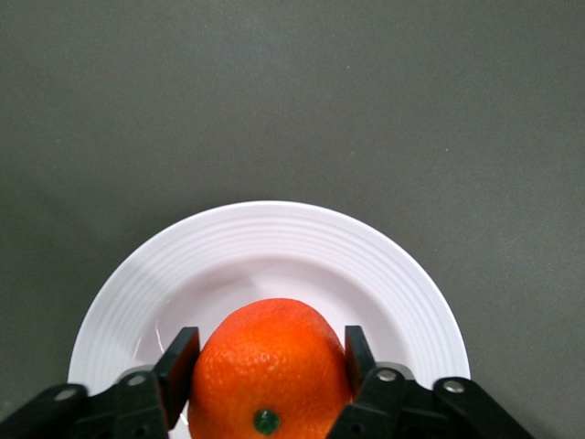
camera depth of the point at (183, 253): 188 mm
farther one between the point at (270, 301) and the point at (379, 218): the point at (379, 218)
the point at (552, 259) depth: 220 mm
